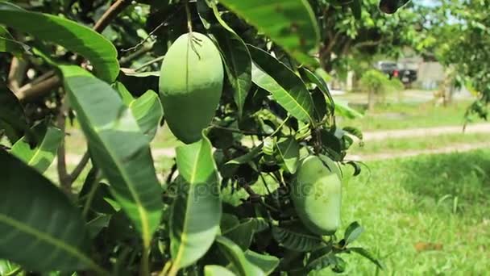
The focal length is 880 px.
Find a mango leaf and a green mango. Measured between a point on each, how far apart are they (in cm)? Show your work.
Mango leaf: pixel (116, 148), depth ~ 78.8 cm
Green mango: pixel (191, 85), depth ~ 93.8 cm
Offset across the image ~ 8.7 cm
Depth offset = 93.8 - 78.8 = 15.0 cm
Distance = sqrt(offset across the image**2 + depth offset**2) = sqrt(8.7**2 + 15.0**2) = 17.3 cm
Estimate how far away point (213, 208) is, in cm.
84.6
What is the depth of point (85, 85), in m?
0.812
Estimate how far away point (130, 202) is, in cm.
79.9
